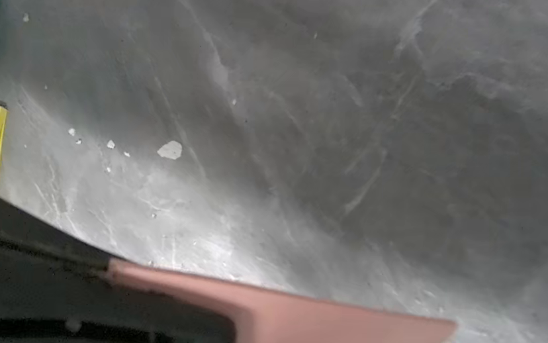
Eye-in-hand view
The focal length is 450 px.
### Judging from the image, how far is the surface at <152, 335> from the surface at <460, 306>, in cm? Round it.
14 cm

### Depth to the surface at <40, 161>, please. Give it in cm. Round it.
23 cm

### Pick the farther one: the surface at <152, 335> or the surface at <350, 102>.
The surface at <350, 102>

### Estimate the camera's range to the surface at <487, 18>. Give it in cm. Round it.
18 cm

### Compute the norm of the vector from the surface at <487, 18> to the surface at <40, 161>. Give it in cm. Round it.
21 cm

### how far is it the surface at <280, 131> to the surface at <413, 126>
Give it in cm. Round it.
5 cm

